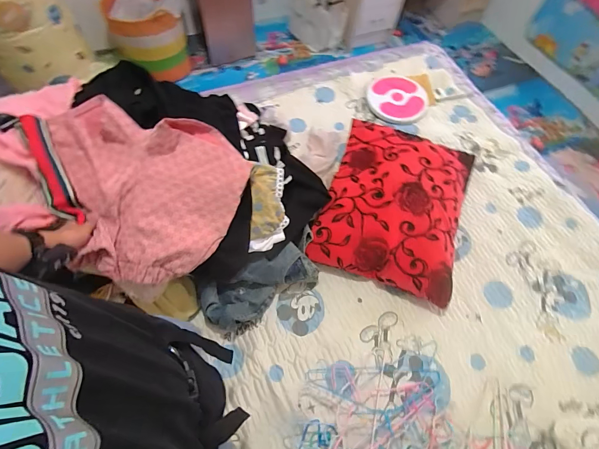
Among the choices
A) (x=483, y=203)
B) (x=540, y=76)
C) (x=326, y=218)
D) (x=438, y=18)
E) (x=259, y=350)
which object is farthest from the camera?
(x=438, y=18)

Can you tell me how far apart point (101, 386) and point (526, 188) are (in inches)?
54.55

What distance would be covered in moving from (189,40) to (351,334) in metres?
2.095

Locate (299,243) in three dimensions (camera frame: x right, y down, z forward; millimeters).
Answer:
(1, 59, 1006)

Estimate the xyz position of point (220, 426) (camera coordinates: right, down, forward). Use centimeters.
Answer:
(-11.9, 30.4, 49.4)

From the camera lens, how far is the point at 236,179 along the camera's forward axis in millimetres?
808

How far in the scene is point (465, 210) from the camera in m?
1.159

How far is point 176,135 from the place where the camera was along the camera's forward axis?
2.485 ft

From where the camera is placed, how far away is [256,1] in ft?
6.894

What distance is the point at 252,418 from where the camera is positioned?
33.96 inches

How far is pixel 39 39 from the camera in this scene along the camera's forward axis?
155.4 centimetres

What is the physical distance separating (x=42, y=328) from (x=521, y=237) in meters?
1.293

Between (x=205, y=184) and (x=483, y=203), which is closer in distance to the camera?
(x=205, y=184)

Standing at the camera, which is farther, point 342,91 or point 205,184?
point 342,91

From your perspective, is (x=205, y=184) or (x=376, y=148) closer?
(x=205, y=184)

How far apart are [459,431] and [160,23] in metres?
2.113

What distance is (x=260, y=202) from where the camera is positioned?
0.868 m

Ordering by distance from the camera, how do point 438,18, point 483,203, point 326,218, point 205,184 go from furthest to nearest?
point 438,18
point 483,203
point 326,218
point 205,184

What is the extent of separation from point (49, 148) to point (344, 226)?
749 mm

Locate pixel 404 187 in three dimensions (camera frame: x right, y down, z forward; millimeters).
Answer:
(317, -112, 996)

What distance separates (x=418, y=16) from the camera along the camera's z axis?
2.185m

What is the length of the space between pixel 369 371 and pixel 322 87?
43.08 inches

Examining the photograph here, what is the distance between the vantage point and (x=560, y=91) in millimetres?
1958
